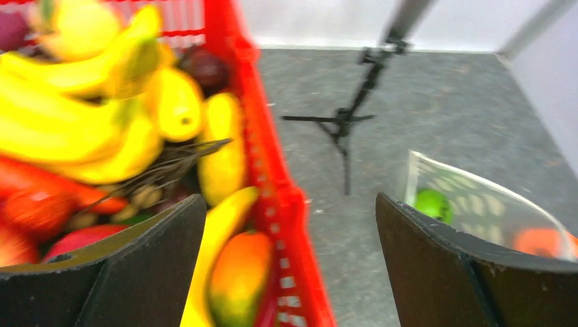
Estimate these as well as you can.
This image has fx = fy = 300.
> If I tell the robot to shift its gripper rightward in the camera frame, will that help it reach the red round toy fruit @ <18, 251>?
no
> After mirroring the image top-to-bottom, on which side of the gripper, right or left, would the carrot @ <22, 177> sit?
left
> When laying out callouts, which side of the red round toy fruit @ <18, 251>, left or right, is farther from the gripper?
left
